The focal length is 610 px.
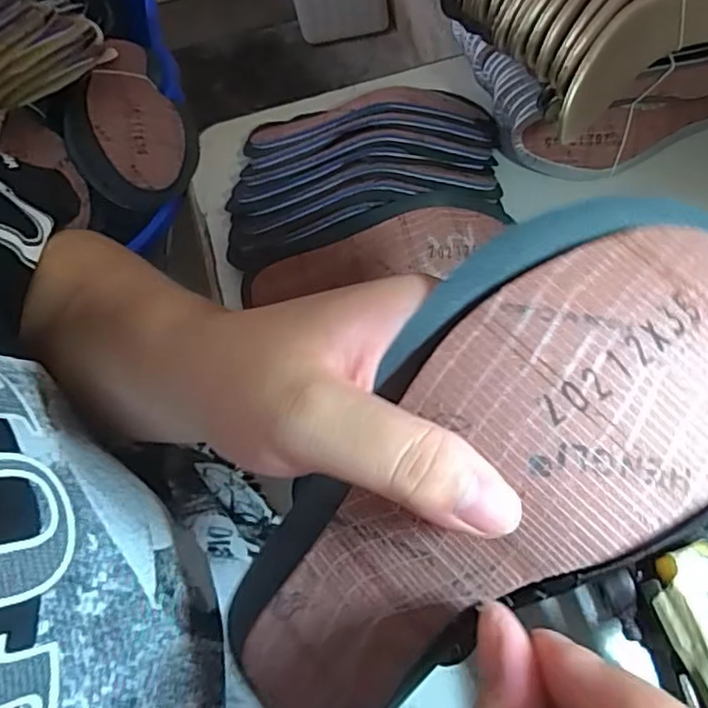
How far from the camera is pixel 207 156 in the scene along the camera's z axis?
0.588m

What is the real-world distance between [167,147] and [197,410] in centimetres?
45.1

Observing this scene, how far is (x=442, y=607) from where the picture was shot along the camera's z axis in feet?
0.602

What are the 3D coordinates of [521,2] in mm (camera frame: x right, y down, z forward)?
(111, -234, 367)

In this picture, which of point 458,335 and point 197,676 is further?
point 197,676

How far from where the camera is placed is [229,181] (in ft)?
1.875

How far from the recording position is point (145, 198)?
0.570 metres

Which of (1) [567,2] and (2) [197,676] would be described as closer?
(2) [197,676]

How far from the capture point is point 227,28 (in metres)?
1.804

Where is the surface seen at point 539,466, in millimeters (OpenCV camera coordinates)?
(49, 28, 158)

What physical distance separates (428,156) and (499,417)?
1.255ft

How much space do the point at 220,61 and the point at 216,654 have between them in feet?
6.288

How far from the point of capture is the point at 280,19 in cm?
175.9

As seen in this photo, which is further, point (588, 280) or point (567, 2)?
point (567, 2)

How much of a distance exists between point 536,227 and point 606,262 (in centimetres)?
2.2

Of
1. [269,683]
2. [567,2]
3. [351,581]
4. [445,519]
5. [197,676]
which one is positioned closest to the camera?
[445,519]

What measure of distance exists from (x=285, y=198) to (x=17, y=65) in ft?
0.781

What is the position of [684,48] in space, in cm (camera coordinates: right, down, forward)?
(23.7, -22.0, 38.9)

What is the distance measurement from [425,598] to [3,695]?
0.429 feet

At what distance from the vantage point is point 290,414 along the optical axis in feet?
0.531

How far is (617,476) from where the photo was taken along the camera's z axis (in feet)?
0.505

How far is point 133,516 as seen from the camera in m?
0.258

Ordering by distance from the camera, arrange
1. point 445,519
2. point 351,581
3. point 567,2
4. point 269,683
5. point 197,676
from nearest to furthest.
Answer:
point 445,519 → point 351,581 → point 269,683 → point 197,676 → point 567,2
